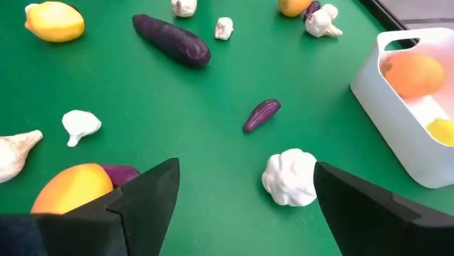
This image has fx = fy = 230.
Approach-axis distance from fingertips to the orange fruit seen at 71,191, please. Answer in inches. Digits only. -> 2.2
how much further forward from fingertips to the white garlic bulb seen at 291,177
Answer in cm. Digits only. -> 8.8
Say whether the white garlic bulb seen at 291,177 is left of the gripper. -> no
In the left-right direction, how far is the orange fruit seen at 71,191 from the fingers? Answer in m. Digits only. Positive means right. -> -0.136
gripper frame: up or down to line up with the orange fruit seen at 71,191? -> down
